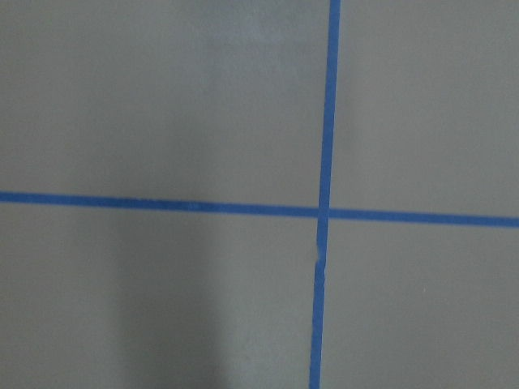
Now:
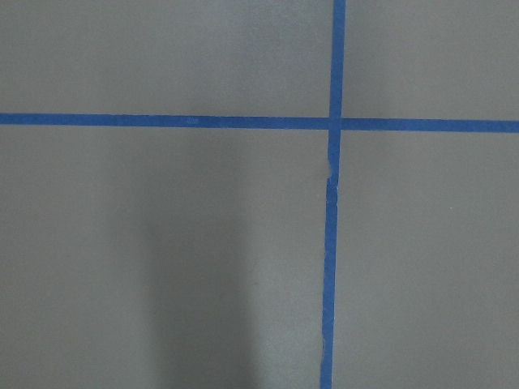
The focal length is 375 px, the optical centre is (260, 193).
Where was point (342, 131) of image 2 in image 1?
[330, 220]
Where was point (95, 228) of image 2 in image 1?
[96, 304]
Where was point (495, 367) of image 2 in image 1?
out of view
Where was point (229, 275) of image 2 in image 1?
[223, 350]
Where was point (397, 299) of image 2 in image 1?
[376, 372]
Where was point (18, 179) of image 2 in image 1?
[22, 255]
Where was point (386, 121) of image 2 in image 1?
[368, 212]
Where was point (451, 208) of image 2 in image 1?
[424, 290]
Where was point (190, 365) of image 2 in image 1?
out of view
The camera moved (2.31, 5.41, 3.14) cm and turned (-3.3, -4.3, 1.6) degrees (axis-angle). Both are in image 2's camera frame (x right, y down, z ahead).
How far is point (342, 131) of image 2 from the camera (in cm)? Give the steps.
Match in image 1: (330, 220)
Lens distortion: small
Corrected for the turn = (330, 220) rotated by (3.3, 4.3, -1.6) degrees = (360, 196)
Disparity in y = 196 − 131 = 65 px
Pixels from centre = 196 − 193 = 3 px
Depth = (focal length × move down − pixels from centre × move ahead) / disparity = (375 × 5.41 − 3 × 3.14) / 65 = (2028.75 − 9.42) / 65 = 2019.33 / 65 = 31.1 cm
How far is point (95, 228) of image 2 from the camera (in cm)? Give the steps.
Match in image 1: (96, 304)
Lens distortion: small
Corrected for the turn = (96, 304) rotated by (3.3, 4.3, -1.6) degrees = (133, 282)
Disparity in y = 282 − 228 = 54 px
Pixels from centre = 282 − 193 = 89 px
Depth = (focal length × move down − pixels from centre × move ahead) / disparity = (375 × 5.41 − 89 × 3.14) / 54 = (2028.75 − 279.46) / 54 = 1749.29 / 54 = 32.4 cm
